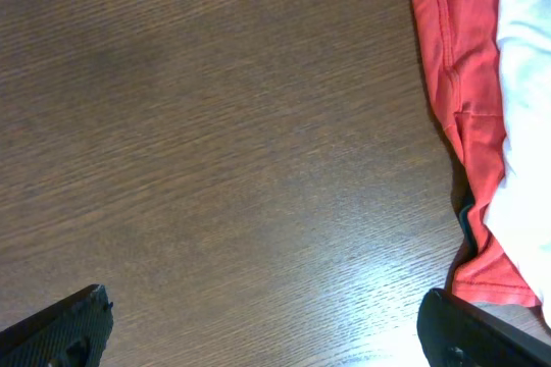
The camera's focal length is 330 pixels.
[INFO] Euclidean distance to the white garment seen at x=540, y=212 from fingertips (centimetres): 23.9
[INFO] Aim at the red garment seen at x=456, y=21 image vertical direction: up
[INFO] the red garment seen at x=456, y=21 left/right of gripper: right
[INFO] the red garment seen at x=456, y=21 distance along gripper axis (centimetres): 17.8
